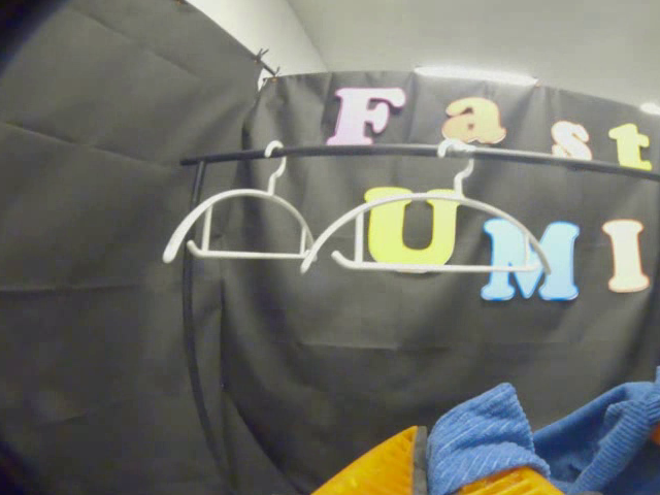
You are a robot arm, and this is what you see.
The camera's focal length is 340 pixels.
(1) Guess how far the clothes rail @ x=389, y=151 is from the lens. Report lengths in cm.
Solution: It's roughly 45.0 centimeters from the lens.
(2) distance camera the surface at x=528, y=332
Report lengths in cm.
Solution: Maybe 80.9 centimeters.
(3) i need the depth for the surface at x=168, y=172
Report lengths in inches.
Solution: Estimated at 37.5 inches.
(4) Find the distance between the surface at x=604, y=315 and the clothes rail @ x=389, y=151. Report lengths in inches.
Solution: They're about 35.0 inches apart.
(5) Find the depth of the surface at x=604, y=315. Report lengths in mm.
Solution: Its depth is about 728 millimeters.
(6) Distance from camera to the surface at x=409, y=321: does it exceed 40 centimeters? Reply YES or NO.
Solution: YES
